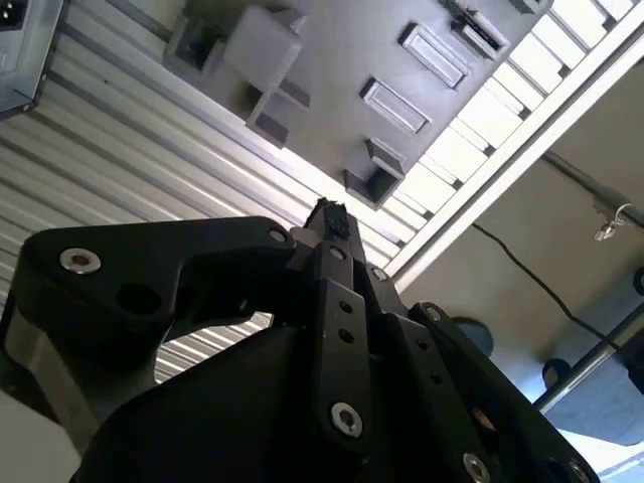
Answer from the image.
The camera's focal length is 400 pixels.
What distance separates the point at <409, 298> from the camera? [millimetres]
1474 millimetres
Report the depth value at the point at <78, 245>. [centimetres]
7.2 centimetres
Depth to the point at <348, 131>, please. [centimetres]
33.3 centimetres
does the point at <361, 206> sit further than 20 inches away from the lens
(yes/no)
no
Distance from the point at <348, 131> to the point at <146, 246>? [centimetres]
27.4 centimetres
